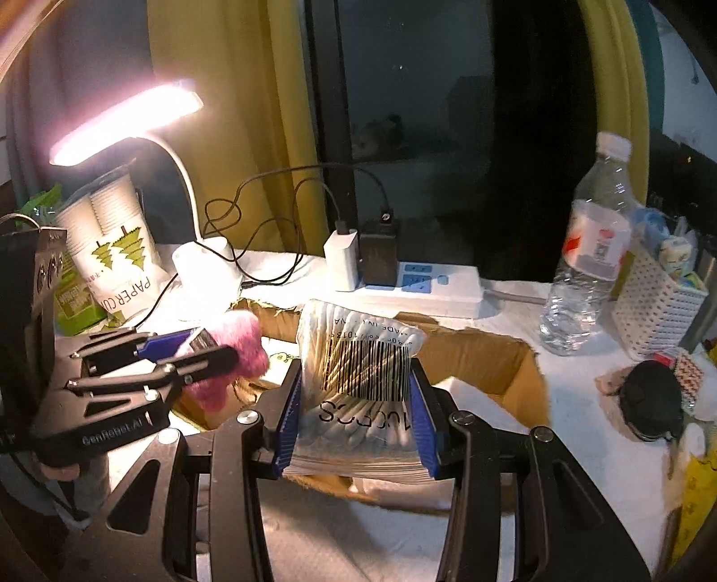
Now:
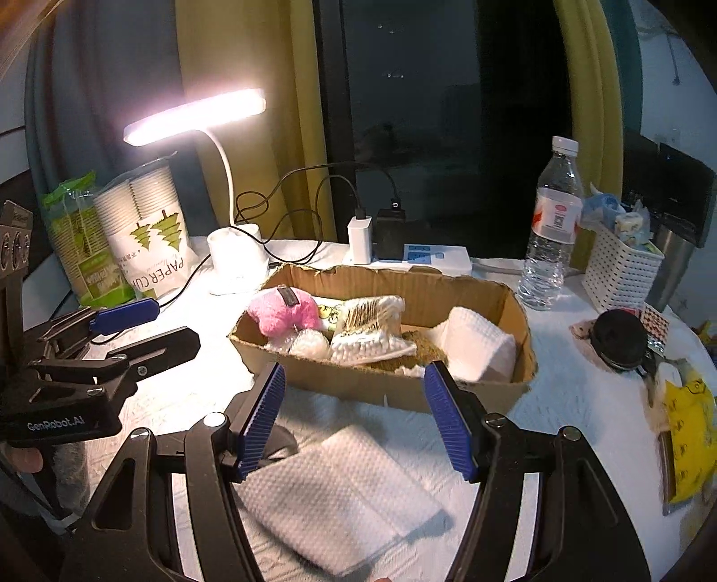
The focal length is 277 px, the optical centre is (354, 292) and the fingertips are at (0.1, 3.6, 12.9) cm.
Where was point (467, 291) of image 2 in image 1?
[472, 346]
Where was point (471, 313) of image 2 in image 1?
[471, 389]
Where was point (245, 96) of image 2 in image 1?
[175, 95]
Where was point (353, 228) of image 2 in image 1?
[331, 248]
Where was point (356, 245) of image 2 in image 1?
[336, 267]
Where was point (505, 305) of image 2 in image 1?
[520, 370]
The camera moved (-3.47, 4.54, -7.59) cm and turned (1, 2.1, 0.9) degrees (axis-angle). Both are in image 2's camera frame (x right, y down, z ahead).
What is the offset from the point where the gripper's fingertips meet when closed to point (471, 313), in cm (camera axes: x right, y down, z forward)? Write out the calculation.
Match in image 1: (471, 389)
Lens distortion: too large to triangulate
Depth by eye ≈ 22.9 cm
Right of the camera ≈ 10.3 cm
Down from the camera ≈ 1.8 cm
From the fingertips = (right, down, depth) - fingertips = (10.3, 1.8, 22.9) - (0.1, 3.6, 12.9) = (10.2, -1.8, 10.0) cm
Between the fingers? no
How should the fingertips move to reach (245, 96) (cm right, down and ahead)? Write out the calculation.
Match in image 1: (175, 95)
Lens distortion: too large to triangulate
Depth by eye ≈ 19.9 cm
Right of the camera ≈ -10.4 cm
Down from the camera ≈ -18.8 cm
From the fingertips = (right, down, depth) - fingertips = (-10.4, -18.8, 19.9) - (0.1, 3.6, 12.9) = (-10.5, -22.4, 7.0) cm
Between the fingers? no
